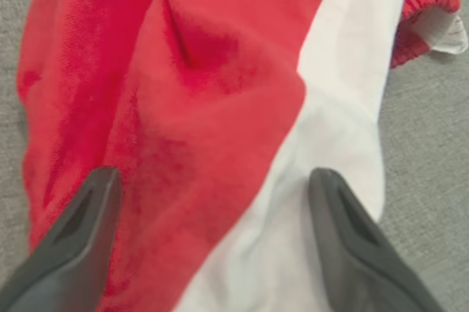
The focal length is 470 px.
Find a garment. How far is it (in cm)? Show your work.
Pixel: (223, 9)
Edges: (25, 27), (383, 181)
Size in the image = √((383 − 25)² + (181 − 27)²) = 390 px
Real size ≈ 10.0 cm
Distance = focal length × real size / size in the image = 470 × 10.0 / 390 = 12.1 cm
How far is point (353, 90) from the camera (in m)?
0.122
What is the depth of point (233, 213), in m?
0.089
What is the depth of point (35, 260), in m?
0.078
